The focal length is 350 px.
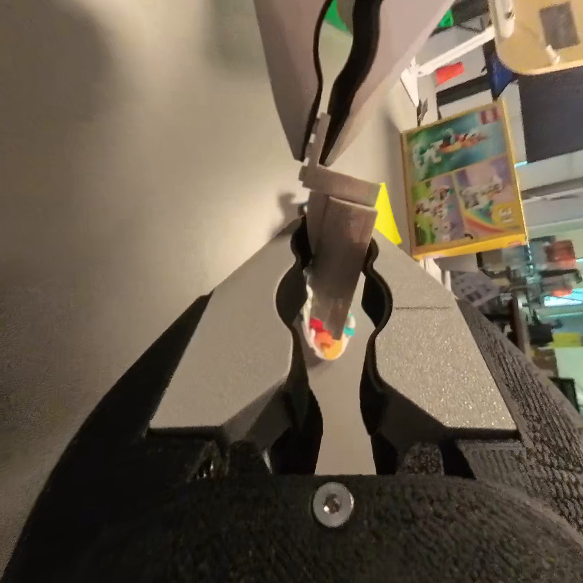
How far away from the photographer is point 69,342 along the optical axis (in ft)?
0.43

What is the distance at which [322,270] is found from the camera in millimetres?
122

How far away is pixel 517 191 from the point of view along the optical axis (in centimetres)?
38.4

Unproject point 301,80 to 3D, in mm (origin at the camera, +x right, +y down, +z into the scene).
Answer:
(3, -62, 98)

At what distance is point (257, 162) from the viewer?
0.22m

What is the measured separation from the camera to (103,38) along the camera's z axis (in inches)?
5.86

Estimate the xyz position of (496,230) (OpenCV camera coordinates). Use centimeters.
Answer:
(25.4, -7.6, 39.5)

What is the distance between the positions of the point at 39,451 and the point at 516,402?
0.14 metres

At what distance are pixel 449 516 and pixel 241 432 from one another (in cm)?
3.7

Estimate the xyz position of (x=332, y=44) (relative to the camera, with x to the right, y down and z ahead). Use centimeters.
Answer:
(4.2, -24.2, 31.8)

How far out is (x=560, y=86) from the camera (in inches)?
58.00

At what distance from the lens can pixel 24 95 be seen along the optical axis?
0.13 metres

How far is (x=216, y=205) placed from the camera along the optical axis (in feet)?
0.62

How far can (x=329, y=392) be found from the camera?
0.26 meters

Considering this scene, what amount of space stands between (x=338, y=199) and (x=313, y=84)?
0.04 meters

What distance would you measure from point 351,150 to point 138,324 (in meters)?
0.28

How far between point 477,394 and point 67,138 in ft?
0.52

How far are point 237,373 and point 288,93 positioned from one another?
82mm
